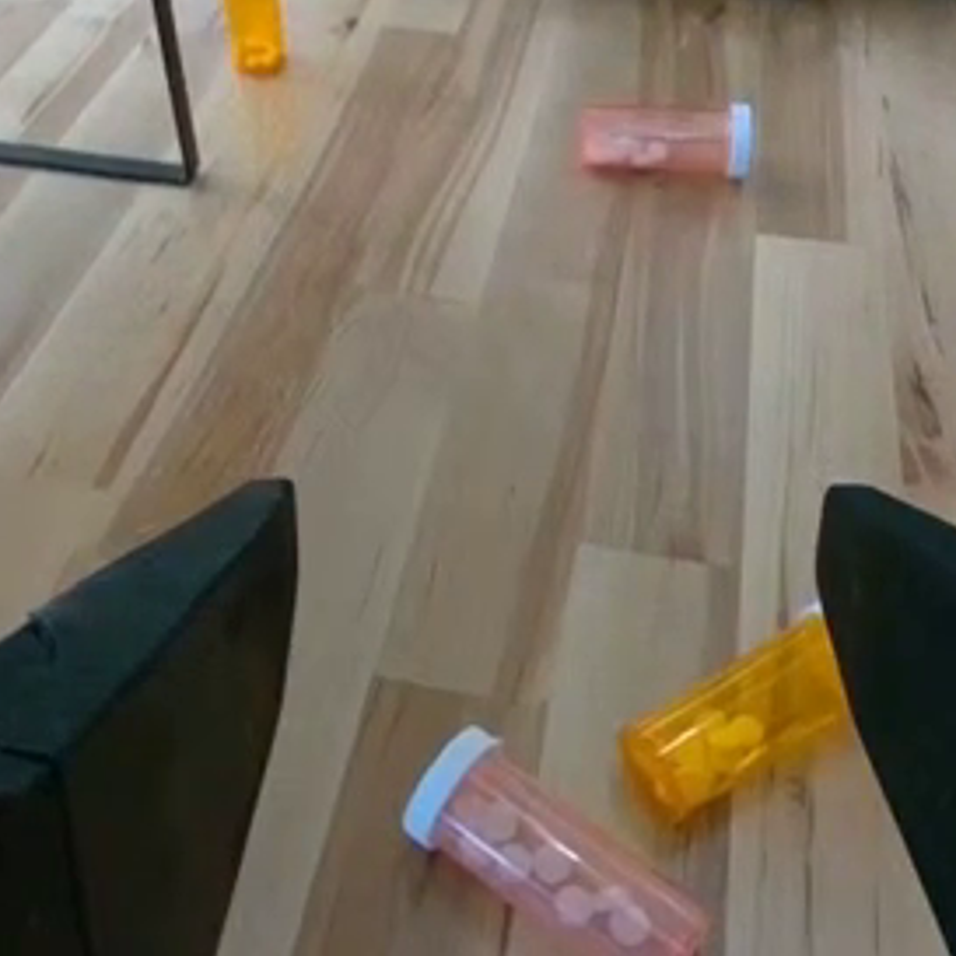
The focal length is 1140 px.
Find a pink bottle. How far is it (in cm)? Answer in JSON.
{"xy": [691, 141], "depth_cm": 42.9}
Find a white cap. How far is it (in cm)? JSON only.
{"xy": [474, 740], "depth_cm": 24.5}
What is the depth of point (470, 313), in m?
0.375
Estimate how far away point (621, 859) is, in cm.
23.7
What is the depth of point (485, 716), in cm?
27.4
